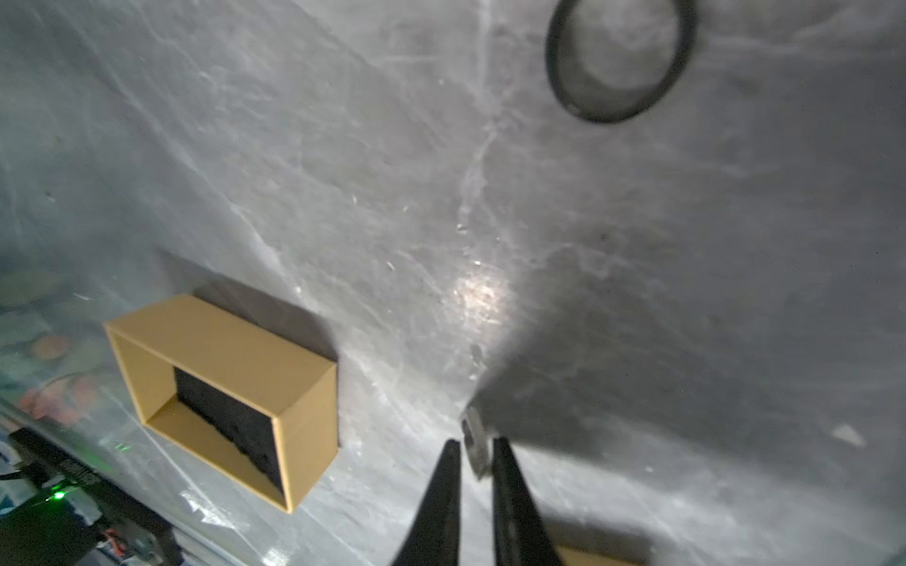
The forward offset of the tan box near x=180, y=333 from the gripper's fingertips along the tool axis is 3 centimeters.
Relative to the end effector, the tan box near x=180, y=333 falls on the left.
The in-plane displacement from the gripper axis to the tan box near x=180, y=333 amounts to 10 centimeters to the left and 2 centimeters up.
